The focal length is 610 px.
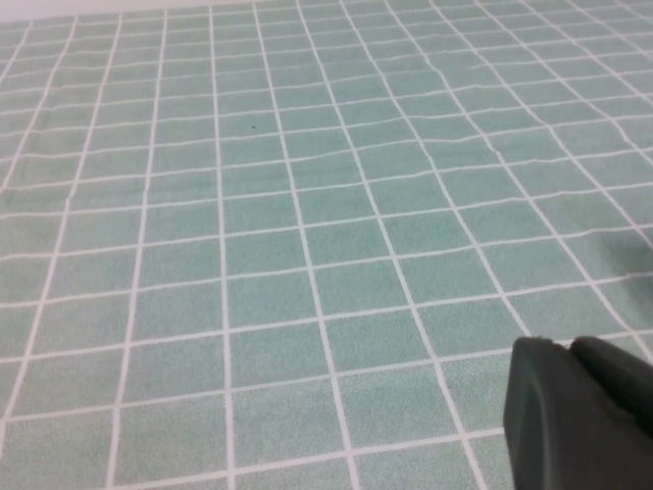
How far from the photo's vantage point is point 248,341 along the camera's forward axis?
1.048ft

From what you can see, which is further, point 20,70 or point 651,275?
point 20,70

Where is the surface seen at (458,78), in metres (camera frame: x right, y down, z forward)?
(0.121, -0.157, 0.553)

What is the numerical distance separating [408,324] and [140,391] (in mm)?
139

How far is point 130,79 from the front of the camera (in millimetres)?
566

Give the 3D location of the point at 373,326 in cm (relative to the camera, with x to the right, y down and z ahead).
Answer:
(2.7, 3.8, 32.6)

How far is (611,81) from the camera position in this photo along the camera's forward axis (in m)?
0.54

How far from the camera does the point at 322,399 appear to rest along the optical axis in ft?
0.96

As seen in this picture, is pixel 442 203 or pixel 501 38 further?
pixel 501 38

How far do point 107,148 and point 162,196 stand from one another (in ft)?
0.28

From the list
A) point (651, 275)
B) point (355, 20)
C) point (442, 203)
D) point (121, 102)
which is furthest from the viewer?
point (355, 20)

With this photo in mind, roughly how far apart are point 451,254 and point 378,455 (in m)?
0.14

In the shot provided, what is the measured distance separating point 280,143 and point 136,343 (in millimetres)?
208

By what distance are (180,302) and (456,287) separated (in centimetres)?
15.5

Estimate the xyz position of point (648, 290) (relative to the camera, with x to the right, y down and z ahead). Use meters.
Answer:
(0.176, 0.020, 0.336)

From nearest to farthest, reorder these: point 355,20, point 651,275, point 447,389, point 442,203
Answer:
point 447,389 < point 651,275 < point 442,203 < point 355,20

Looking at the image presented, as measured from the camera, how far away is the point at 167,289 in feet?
1.15

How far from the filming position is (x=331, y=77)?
55.5 cm

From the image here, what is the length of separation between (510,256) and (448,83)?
23.5cm

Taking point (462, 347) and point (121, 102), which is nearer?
point (462, 347)

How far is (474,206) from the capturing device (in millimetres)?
405

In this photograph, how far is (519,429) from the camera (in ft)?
0.32

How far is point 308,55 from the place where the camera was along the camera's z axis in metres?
0.59
